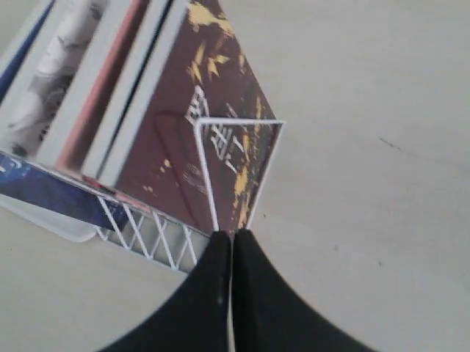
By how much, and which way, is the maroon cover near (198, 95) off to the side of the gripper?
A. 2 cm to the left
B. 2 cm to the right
A.
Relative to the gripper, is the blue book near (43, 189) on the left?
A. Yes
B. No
A.
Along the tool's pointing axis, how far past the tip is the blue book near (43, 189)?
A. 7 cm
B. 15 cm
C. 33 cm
B.
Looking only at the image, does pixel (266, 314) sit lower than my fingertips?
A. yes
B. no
A.
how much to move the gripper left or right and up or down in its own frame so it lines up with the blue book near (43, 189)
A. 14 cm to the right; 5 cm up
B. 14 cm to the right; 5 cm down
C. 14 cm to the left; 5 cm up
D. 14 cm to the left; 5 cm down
D.
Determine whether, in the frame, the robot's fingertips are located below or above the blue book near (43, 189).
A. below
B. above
A.
